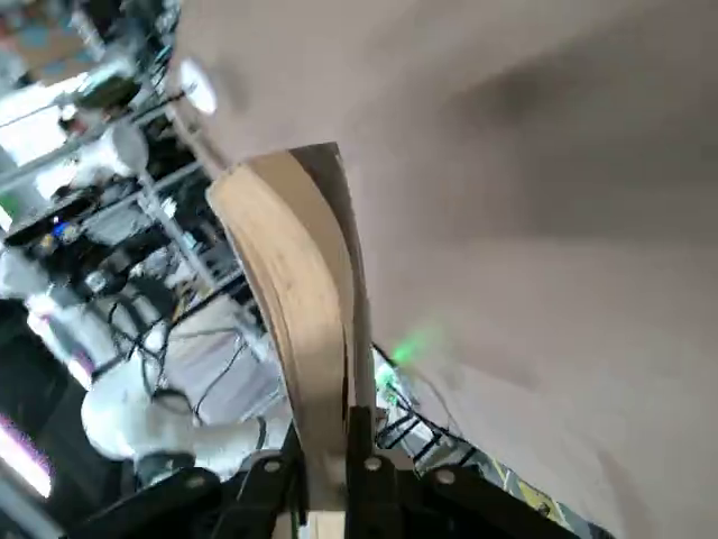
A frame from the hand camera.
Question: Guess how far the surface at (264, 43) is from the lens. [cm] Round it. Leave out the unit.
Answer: 73

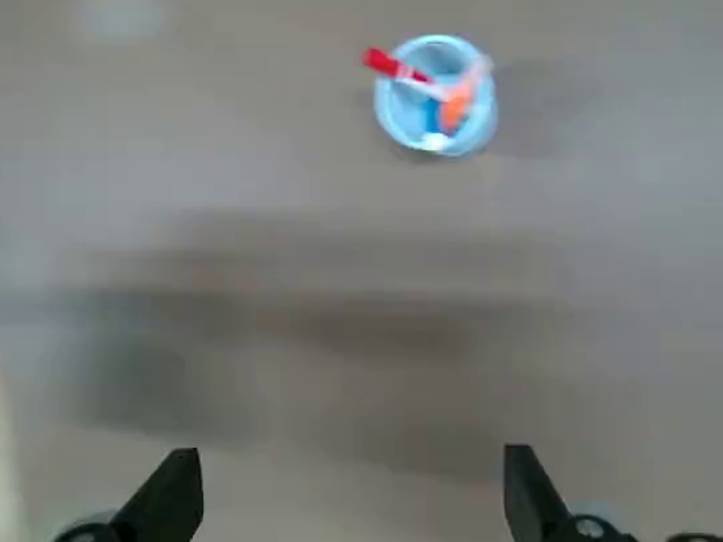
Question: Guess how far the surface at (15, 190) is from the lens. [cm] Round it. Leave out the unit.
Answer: 73

